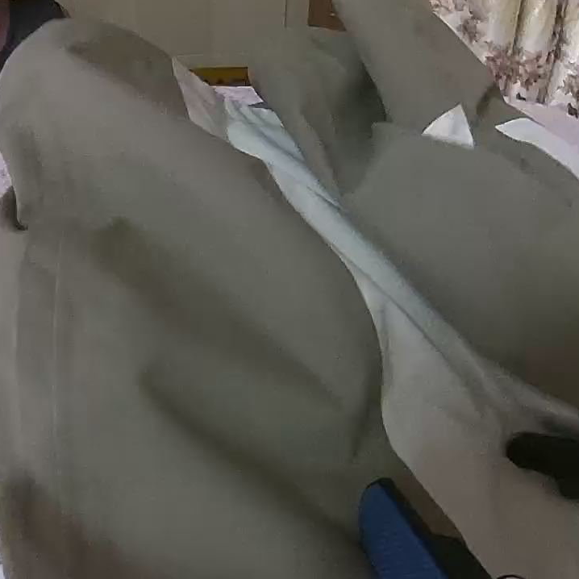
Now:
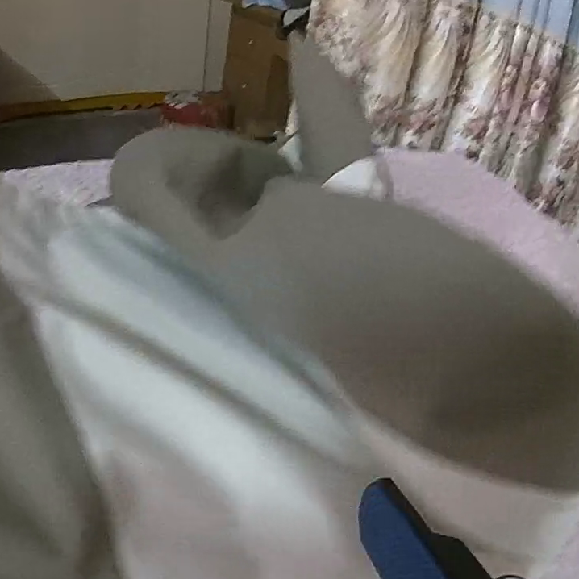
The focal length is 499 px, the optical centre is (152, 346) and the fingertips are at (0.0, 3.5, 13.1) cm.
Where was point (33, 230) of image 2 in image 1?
[210, 111]
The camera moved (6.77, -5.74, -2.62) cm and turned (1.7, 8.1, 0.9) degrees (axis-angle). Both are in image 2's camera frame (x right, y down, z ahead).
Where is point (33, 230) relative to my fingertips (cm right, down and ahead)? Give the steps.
Same point in image 1: (210, 111)
Lens distortion: too large to triangulate
Estimated depth ≈ 27.6 cm
Right of the camera ≈ -6.8 cm
Down from the camera ≈ -6.7 cm
Offset = (right, down, depth) - fingertips = (-6.8, -6.7, 27.6) - (0.0, 3.5, 13.1) = (-6.8, -10.2, 14.5) cm
Between the fingers? no
